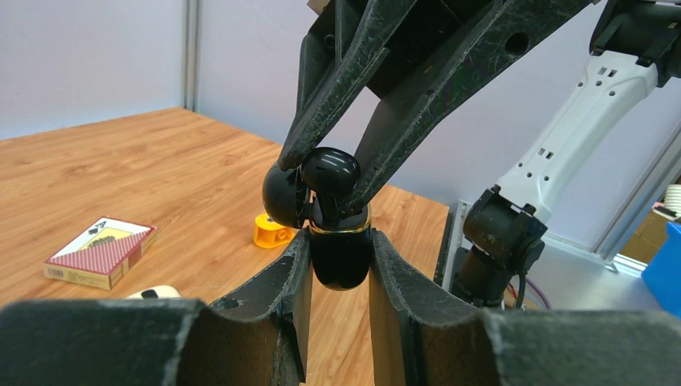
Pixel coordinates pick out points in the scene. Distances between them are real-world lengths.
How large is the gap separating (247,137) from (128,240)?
0.452 m

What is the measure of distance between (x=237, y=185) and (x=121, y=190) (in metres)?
0.170

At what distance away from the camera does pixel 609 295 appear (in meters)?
0.570

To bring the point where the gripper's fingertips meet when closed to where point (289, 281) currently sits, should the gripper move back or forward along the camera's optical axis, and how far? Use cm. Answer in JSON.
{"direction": "back", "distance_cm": 6.1}

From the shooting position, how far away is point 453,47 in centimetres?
11.3

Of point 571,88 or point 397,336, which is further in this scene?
point 571,88

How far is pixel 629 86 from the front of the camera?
1.182 ft

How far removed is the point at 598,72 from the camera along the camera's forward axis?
37.9 cm

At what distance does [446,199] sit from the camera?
0.770m

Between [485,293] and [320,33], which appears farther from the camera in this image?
[485,293]

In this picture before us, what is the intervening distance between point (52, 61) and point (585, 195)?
3.292 ft

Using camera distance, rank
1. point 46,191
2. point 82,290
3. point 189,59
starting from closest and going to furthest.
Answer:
point 82,290, point 46,191, point 189,59

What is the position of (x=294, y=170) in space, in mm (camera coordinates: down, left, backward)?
(-9, 18, -117)

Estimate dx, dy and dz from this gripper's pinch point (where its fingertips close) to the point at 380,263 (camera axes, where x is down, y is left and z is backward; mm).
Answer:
(3, -11, 45)

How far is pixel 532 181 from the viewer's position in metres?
0.398

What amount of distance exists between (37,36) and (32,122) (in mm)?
143

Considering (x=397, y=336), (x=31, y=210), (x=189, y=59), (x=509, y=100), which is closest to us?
(x=397, y=336)

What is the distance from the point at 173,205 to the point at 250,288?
0.478m

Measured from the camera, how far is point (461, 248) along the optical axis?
58.1 centimetres

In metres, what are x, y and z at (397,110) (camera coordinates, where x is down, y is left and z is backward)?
(-0.031, -0.018, -0.125)

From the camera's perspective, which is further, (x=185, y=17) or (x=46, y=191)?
(x=185, y=17)

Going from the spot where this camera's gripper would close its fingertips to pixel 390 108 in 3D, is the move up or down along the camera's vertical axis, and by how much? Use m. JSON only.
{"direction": "up", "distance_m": 0.051}

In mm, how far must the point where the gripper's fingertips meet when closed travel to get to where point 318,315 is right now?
269

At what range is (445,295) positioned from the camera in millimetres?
83

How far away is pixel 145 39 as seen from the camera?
2.420 feet

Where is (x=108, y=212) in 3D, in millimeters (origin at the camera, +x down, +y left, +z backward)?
(22, 317, -458)
